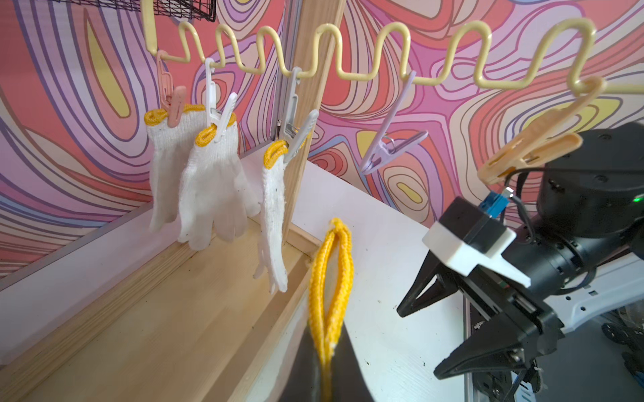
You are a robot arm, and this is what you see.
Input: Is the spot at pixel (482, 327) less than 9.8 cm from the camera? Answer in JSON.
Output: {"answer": false}
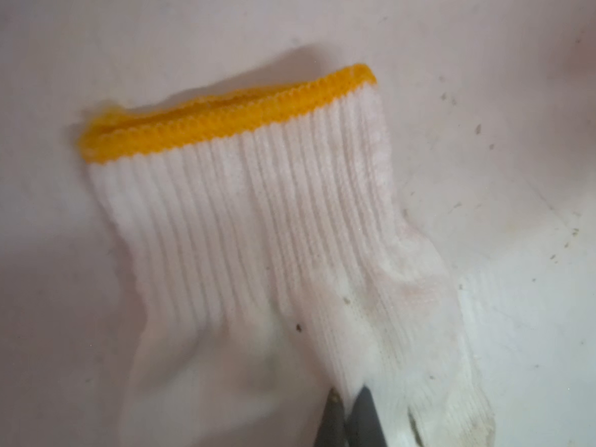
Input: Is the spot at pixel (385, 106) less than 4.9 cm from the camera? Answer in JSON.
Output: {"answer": false}
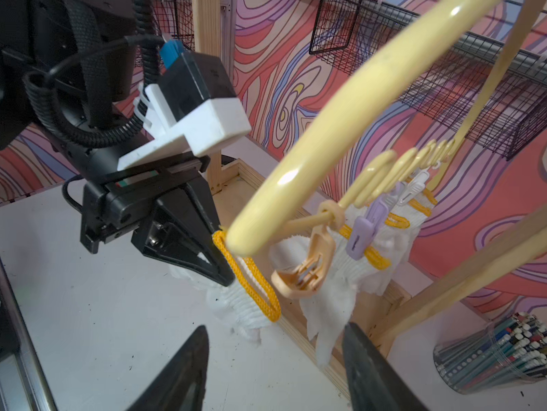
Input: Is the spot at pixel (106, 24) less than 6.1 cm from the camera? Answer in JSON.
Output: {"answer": false}
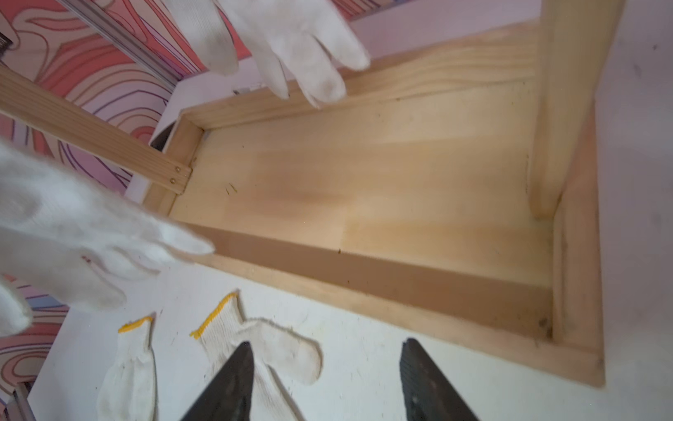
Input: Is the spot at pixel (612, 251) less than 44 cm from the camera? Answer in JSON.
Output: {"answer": true}
